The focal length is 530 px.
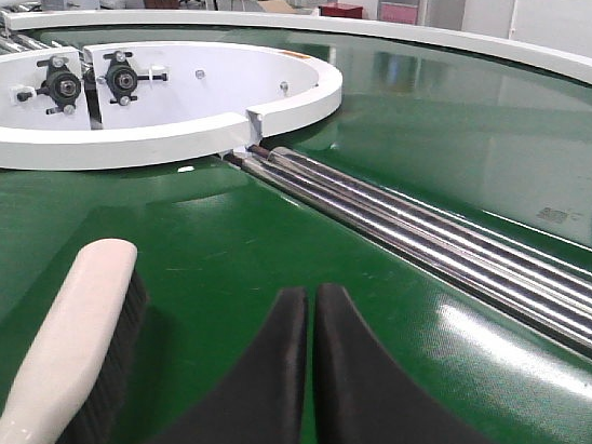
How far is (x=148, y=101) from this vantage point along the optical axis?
1.108m

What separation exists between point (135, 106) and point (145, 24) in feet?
1.881

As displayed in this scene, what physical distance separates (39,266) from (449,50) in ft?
3.790

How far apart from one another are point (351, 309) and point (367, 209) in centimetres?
42.3

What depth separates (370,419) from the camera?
0.245 ft

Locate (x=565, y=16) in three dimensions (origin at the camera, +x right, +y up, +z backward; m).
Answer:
(1.595, 1.217, -3.097)

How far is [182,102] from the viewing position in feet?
3.691

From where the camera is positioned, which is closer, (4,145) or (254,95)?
(4,145)

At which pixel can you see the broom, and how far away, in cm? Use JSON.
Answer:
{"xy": [67, 355], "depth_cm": 26.3}

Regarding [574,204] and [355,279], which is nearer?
[355,279]

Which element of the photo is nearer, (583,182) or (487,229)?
(487,229)

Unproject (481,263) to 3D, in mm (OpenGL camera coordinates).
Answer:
(154, -34, -446)

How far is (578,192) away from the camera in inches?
22.59

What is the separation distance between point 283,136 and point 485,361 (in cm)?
45.5

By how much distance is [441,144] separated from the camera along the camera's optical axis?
70.5 cm

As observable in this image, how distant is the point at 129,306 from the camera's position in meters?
0.327

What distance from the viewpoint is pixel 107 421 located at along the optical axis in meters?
0.280

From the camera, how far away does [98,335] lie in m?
0.279
